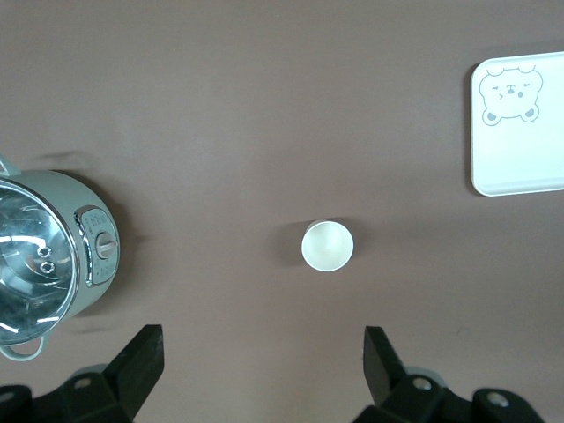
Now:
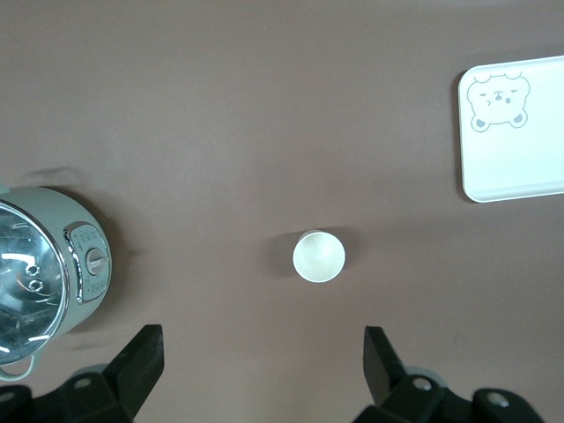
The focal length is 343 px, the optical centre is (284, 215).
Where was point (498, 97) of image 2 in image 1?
[510, 91]
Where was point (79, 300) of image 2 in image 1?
[89, 283]
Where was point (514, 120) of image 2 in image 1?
[525, 114]
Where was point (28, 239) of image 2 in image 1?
[38, 222]
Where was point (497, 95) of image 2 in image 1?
[509, 89]
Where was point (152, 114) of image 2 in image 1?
[163, 99]
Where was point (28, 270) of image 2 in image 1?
[40, 251]
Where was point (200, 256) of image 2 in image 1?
[208, 243]
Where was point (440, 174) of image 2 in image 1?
[449, 166]
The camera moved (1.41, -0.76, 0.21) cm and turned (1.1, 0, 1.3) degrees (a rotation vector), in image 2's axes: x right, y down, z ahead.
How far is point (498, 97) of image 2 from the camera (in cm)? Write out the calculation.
Match in image 1: (510, 91)
Lens distortion: small
Without the rotation = (510, 91) rotated by (-1.1, 0, -1.3) degrees = (506, 93)
Parallax in x = 506 - 498 = 8 px, too small to triangulate
Estimated depth ~ 55.6 cm
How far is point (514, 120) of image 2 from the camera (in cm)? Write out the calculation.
Match in image 1: (525, 114)
Lens distortion: small
Without the rotation = (525, 114) rotated by (-1.1, 0, -1.3) degrees = (521, 116)
Parallax in x = 521 - 514 = 7 px, too small to triangulate
Estimated depth ~ 56.1 cm
